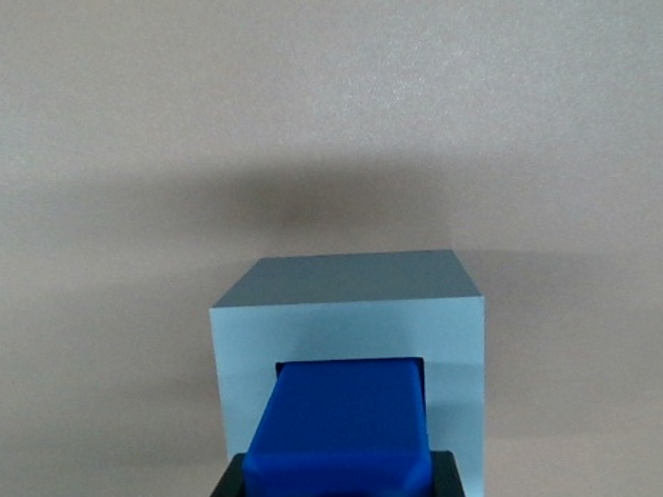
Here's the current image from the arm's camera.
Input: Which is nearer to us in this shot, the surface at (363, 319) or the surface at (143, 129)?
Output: Between the surface at (143, 129) and the surface at (363, 319), the nearer to the camera turns out to be the surface at (363, 319).
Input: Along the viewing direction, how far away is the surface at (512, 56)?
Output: From the look of it, the surface at (512, 56) is 23.3 centimeters from the camera.
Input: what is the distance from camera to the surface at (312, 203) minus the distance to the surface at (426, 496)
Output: Behind the surface at (426, 496), at a greater camera distance, sits the surface at (312, 203), by 12.7 centimeters.
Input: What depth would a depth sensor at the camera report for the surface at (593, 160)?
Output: In camera coordinates, the surface at (593, 160) has a depth of 23.8 centimeters.
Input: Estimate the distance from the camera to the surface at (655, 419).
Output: The distance from the camera to the surface at (655, 419) is 26.0 centimeters.
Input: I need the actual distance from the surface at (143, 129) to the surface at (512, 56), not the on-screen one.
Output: The straight-line distance between the surface at (143, 129) and the surface at (512, 56) is 16.4 centimeters.
